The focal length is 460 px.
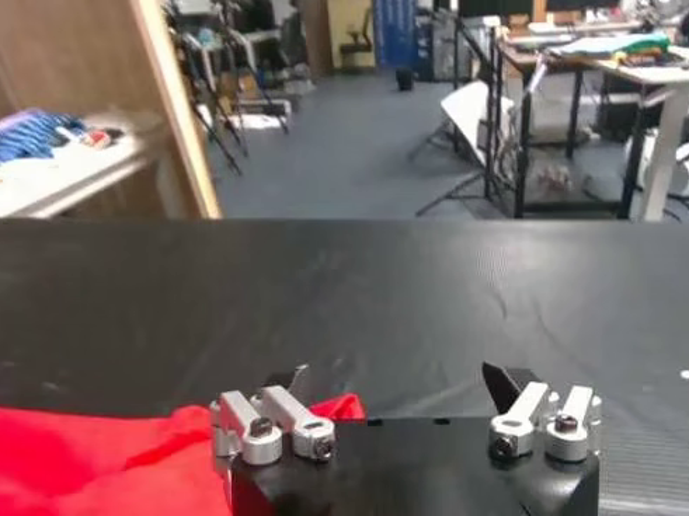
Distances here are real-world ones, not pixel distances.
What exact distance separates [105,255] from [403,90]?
5.401 metres

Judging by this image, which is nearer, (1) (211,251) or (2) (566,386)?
(2) (566,386)

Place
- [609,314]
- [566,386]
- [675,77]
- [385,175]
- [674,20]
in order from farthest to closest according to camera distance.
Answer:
1. [385,175]
2. [674,20]
3. [675,77]
4. [609,314]
5. [566,386]

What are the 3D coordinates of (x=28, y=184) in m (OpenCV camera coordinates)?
(-0.573, -0.134, 0.877)

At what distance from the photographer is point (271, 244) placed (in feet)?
1.756

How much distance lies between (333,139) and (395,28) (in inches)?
143.41

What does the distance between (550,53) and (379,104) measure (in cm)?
336.8

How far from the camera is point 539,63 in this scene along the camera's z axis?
179.5cm

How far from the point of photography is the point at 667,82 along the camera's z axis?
1117 mm

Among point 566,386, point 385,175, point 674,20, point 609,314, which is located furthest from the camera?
point 385,175

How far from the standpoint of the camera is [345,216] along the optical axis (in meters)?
2.543

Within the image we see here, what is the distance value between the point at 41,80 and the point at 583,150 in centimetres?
301.9

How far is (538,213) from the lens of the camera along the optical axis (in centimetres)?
225.1

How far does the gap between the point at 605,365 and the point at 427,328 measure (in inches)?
5.26

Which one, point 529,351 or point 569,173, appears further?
point 569,173

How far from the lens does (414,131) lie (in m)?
3.924

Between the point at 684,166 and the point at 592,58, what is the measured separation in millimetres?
1120

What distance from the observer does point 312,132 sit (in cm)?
421.9

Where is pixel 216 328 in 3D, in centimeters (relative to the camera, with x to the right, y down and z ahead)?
(-11.0, 6.2, 40.9)

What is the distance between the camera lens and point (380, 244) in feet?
1.654

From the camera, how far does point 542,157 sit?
2.941 m

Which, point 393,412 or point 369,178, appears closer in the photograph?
point 393,412

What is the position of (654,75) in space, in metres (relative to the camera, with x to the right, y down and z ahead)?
(0.817, -0.482, 1.158)
